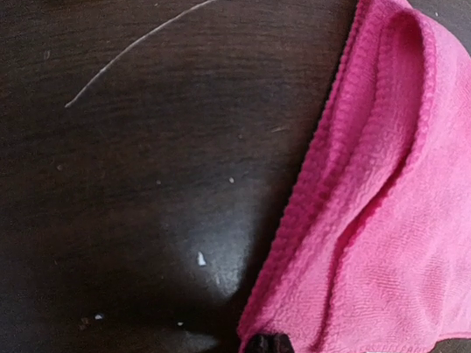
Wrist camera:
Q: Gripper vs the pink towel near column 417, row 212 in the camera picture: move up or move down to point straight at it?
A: It's up.
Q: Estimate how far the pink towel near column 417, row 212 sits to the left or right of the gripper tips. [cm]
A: Roughly 6.2 cm to the right.
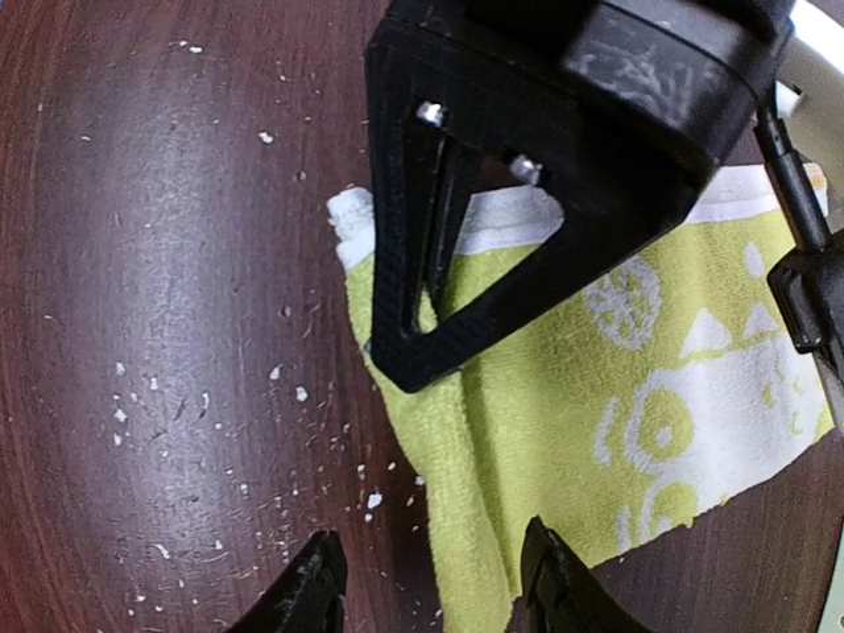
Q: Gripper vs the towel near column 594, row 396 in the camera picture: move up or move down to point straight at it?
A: It's up.
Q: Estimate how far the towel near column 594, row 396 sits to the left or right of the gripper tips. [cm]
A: Roughly 5.0 cm to the right.
